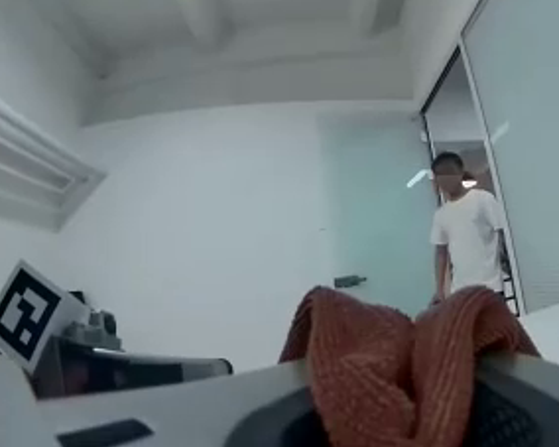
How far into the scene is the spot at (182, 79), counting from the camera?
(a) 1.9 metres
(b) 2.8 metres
b
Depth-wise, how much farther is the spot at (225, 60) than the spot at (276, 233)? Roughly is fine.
0.4 metres.
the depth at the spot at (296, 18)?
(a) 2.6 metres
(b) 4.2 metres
a
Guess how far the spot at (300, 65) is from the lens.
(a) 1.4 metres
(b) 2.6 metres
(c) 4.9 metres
b
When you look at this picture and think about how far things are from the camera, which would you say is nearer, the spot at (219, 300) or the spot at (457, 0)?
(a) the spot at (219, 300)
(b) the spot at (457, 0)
b
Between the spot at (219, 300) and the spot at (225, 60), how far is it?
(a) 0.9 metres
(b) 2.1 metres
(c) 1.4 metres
b
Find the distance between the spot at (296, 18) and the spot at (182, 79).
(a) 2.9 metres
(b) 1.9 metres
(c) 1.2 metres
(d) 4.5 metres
c
